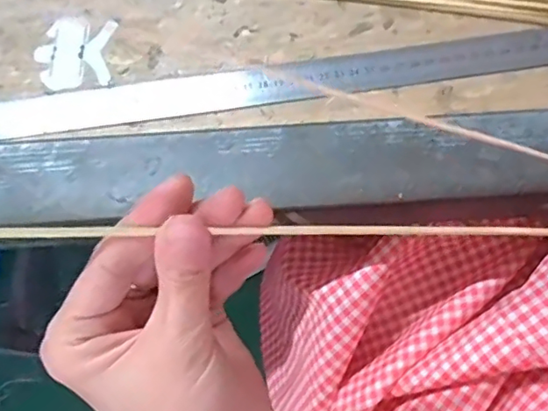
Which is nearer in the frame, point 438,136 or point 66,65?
point 438,136

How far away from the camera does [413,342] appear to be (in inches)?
14.51

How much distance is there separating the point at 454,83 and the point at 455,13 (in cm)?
5.3

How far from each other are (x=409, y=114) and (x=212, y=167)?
12.7cm

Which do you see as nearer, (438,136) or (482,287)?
(438,136)

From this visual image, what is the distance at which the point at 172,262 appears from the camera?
0.207 meters

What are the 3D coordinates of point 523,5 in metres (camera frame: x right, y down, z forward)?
(0.165, -0.133, 0.341)

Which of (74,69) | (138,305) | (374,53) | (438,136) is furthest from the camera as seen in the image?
(74,69)

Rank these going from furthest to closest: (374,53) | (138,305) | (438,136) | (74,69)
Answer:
(74,69)
(374,53)
(438,136)
(138,305)

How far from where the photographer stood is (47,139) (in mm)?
372

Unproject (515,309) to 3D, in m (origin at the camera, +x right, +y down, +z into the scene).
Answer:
(0.154, 0.067, 0.326)

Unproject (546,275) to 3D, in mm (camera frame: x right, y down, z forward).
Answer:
(176, 45, 329)

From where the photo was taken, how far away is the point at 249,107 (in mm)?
359

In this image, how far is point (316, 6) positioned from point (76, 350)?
26.9 cm

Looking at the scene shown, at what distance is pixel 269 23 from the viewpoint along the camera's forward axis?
378mm

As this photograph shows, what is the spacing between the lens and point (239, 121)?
358 millimetres

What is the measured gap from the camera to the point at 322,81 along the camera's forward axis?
0.353m

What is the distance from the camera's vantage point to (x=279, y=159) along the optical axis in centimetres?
33.9

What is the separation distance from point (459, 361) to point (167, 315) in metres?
0.211

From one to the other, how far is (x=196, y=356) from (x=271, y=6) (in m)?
0.259

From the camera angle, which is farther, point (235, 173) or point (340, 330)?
point (340, 330)

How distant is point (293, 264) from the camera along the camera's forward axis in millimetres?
434

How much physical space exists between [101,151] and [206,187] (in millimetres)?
74
